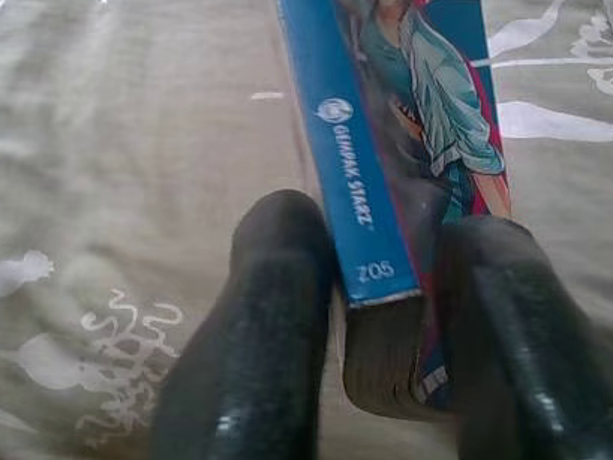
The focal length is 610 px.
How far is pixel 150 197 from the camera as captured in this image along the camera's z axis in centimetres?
25.0

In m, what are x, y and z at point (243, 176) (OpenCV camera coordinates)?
(-0.026, -0.022, 0.246)

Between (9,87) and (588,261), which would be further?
(9,87)

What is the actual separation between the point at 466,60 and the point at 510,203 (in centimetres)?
6.2

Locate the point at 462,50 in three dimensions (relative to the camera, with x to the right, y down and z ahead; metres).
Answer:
(0.062, -0.071, 0.234)

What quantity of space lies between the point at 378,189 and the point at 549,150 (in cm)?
16.1

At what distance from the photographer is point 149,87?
0.272 m

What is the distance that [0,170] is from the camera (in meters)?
0.269

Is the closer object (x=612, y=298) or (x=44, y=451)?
(x=612, y=298)

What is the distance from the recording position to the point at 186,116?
262mm

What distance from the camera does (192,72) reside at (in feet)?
0.889

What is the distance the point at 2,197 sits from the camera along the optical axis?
0.263m

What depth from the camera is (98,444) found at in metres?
0.236

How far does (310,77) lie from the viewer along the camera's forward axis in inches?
3.91

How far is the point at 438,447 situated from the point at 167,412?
0.174m

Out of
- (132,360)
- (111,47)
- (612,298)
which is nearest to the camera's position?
(612,298)

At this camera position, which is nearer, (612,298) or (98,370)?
(612,298)

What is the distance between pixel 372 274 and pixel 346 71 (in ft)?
0.120

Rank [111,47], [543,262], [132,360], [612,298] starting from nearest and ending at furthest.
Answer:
[543,262] → [612,298] → [132,360] → [111,47]

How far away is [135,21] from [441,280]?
25.0cm

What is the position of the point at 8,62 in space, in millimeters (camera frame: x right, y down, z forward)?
(-143, -81, 293)

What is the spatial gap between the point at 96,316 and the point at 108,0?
0.525ft

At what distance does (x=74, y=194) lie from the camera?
0.258 metres
